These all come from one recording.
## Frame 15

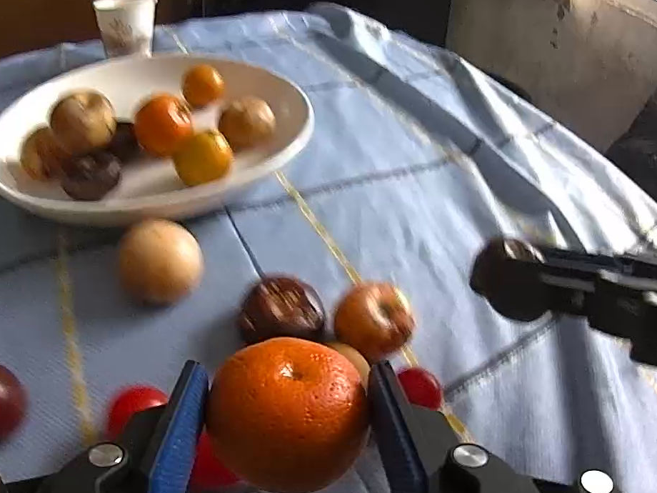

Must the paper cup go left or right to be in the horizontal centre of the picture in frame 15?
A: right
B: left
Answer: A: right
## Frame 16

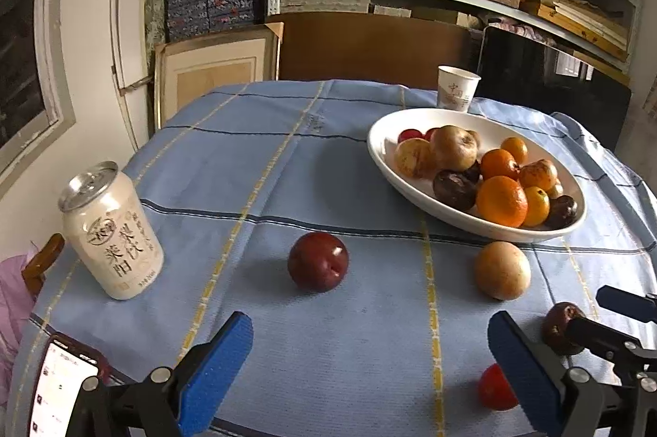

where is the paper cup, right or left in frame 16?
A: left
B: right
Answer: B: right
